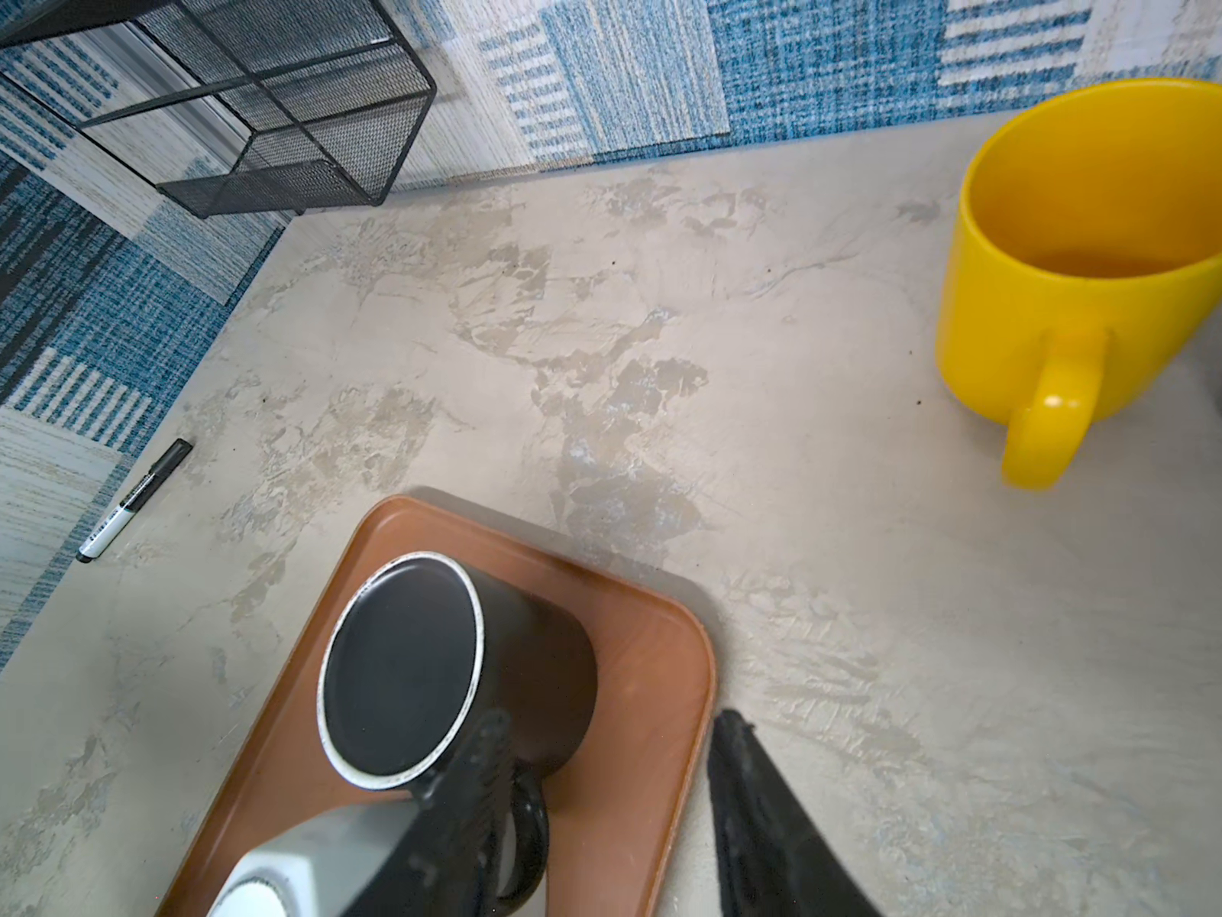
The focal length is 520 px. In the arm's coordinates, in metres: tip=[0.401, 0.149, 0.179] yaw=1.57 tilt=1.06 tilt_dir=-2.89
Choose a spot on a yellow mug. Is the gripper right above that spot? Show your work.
Yellow mug: pixel (1135, 186)
Going straight down, the gripper lands at: (755, 768)
Offset right in the image ≈ 0.179 m
Offset up in the image ≈ 0.173 m
Image right, in the arm's axes = (cos(yaw), sin(yaw)) = (cos(1.57), sin(1.57)) = (0.001, 1.000)
Image up, in the arm's axes = (-sin(yaw), cos(yaw)) = (-1.000, 0.001)
Move = offset right · image right + offset up · image up = 0.179 · (0.001, 1.000) + 0.173 · (-1.000, 0.001) = (-0.173, 0.179) m
New position = tip + move = (0.401, 0.149) + (-0.173, 0.179) = (0.228, 0.328) m
Distance to move = √((-0.173)² + 0.179²) = 0.249 m
Lined up (within 0.02 m)? 0.249 ≥ 0.02, so no
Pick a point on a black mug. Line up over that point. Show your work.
Black mug: pixel (447, 647)
Going straight down, the gripper lands at: (755, 768)
Offset right in the image ≈ -0.090 m
Offset up in the image ≈ 0.036 m
Image right, in the arm's axes = (cos(yaw), sin(yaw)) = (cos(1.57), sin(1.57)) = (0.001, 1.000)
Image up, in the arm's axes = (-sin(yaw), cos(yaw)) = (-1.000, 0.001)
Move = offset right · image right + offset up · image up = -0.090 · (0.001, 1.000) + 0.036 · (-1.000, 0.001) = (-0.036, -0.090) m
New position = tip + move = (0.401, 0.149) + (-0.036, -0.090) = (0.365, 0.059) m
Distance to move = √((-0.036)² + (-0.090)²) = 0.097 m
Lined up before the move (within 0.02 m)? 0.097 ≥ 0.02, so no
